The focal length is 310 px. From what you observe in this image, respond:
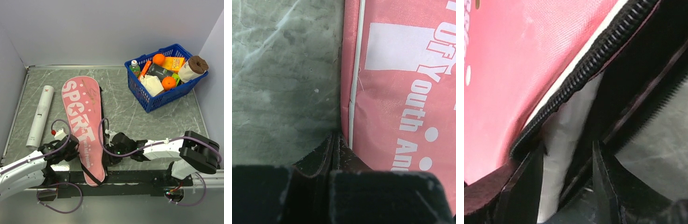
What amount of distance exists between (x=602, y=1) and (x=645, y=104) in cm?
6.3

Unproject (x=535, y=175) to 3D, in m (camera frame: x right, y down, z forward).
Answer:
(-0.017, 0.027, 0.134)

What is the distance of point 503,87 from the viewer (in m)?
0.138

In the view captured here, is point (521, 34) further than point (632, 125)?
No

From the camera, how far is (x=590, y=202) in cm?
18.4

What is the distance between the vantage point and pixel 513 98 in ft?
0.431

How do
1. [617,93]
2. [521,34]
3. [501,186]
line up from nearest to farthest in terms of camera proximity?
1. [501,186]
2. [521,34]
3. [617,93]

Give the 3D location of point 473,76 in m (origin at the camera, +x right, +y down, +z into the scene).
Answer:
(-0.053, -0.018, 0.161)

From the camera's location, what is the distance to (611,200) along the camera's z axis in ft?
0.264

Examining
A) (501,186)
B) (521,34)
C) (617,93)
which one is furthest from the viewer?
(617,93)

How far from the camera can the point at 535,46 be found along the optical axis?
0.387ft

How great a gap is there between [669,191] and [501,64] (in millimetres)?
98

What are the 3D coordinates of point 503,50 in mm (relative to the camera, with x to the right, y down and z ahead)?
(-31, -27, 135)

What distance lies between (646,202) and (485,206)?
0.039 meters

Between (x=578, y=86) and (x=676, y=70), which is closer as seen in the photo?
(x=578, y=86)

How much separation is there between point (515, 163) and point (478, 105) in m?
0.059

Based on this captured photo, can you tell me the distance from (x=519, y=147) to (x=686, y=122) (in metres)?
0.072

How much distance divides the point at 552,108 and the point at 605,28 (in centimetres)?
3.7

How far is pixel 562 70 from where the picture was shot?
10.8 centimetres

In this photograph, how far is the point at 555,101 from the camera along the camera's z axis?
0.113 meters

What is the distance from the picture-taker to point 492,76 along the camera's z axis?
5.73 inches

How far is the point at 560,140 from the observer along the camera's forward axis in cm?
14.5

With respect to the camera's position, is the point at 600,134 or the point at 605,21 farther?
the point at 600,134
